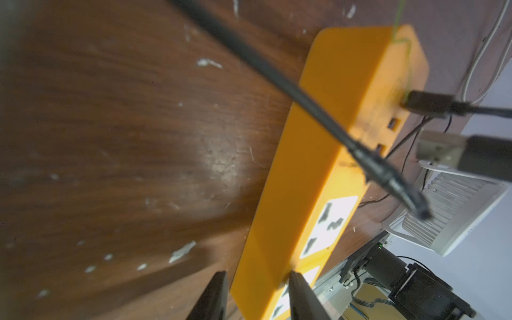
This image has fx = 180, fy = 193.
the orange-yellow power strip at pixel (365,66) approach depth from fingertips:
0.01 metres
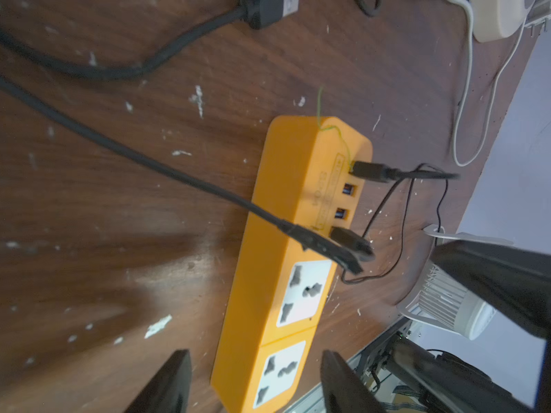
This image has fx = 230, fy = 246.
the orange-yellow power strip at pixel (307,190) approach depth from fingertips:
0.03 metres
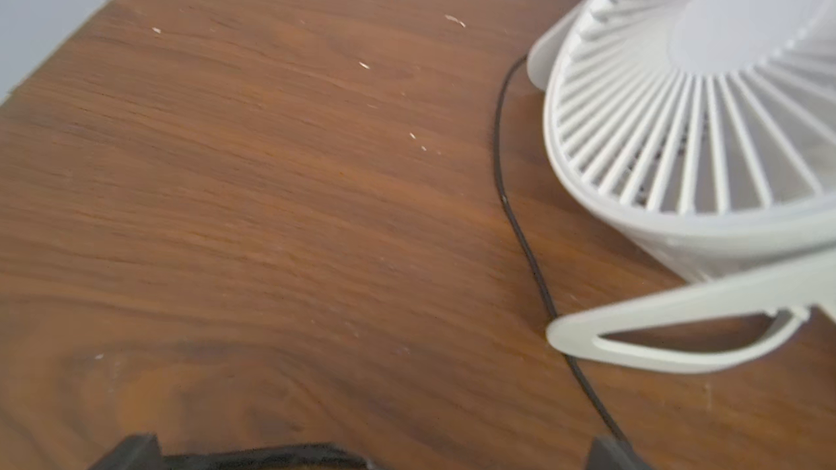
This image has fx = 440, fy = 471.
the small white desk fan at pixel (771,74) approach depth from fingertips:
0.07 metres
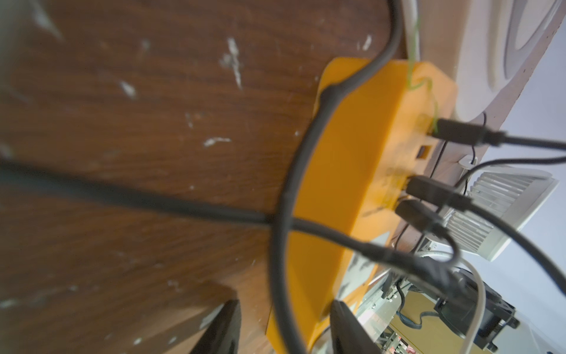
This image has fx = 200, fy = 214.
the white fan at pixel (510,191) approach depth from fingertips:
0.17 metres
